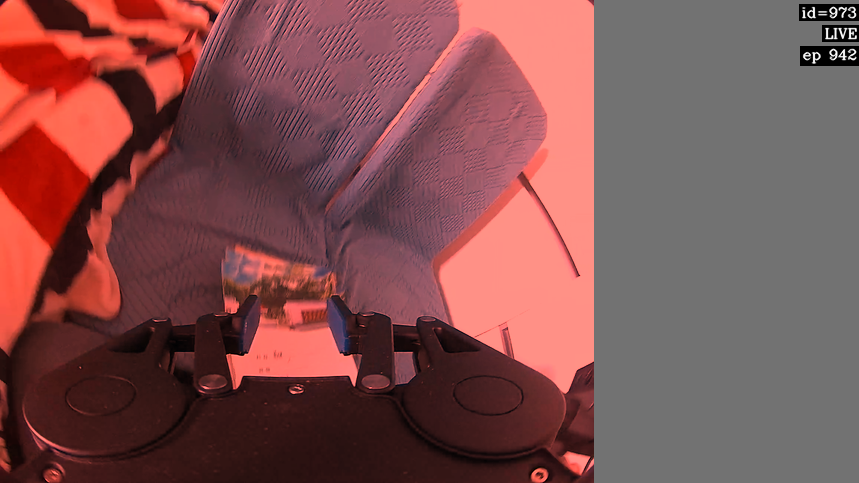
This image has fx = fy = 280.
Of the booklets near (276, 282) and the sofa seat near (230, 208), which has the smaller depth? The booklets.
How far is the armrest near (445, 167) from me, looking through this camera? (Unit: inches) 19.8 inches.
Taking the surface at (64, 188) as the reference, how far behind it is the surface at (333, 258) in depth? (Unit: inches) 13.6 inches.
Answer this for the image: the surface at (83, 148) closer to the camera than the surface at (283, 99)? Yes.
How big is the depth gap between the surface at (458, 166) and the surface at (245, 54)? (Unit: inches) 4.6 inches.
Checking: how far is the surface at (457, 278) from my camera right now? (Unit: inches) 28.2 inches.
